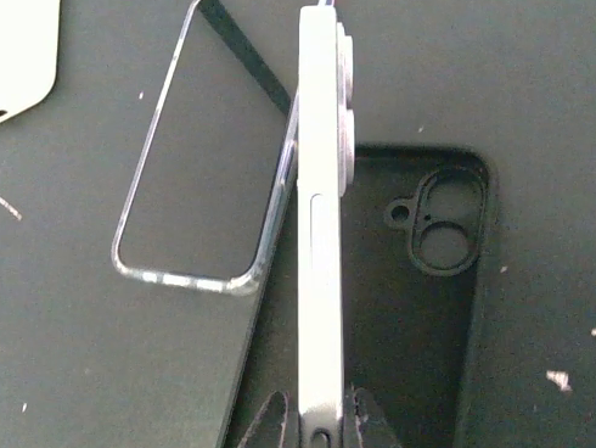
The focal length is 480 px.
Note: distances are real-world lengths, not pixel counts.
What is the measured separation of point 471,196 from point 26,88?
0.255 m

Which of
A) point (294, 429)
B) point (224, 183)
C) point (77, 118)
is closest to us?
point (294, 429)

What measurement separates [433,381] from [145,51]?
0.223m

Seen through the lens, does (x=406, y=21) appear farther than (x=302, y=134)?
Yes

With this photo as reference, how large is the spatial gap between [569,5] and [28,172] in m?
0.268

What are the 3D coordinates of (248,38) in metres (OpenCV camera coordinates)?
(-0.023, -0.085, 0.223)

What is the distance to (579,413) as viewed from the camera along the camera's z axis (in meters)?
0.128

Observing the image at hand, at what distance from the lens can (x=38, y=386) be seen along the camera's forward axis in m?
0.204

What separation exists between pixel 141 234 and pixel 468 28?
157 millimetres

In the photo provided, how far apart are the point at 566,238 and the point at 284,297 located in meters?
0.096

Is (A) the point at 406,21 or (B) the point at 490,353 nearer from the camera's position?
(B) the point at 490,353

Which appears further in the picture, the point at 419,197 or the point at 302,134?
the point at 419,197

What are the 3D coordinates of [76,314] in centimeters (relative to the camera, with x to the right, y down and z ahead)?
(-9.9, 4.1, 21.2)

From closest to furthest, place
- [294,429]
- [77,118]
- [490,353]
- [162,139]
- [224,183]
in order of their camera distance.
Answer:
1. [294,429]
2. [490,353]
3. [224,183]
4. [162,139]
5. [77,118]

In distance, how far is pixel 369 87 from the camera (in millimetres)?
198

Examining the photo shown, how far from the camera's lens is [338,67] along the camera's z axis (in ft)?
0.313

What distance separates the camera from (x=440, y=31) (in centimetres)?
19.5

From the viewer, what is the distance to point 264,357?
16.9cm

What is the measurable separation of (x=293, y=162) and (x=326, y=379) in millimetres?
121

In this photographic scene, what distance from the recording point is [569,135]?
159 millimetres

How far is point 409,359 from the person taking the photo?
15.0 centimetres

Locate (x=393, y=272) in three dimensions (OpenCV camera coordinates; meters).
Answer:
(0.033, 0.017, 0.163)

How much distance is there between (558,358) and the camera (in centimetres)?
13.5
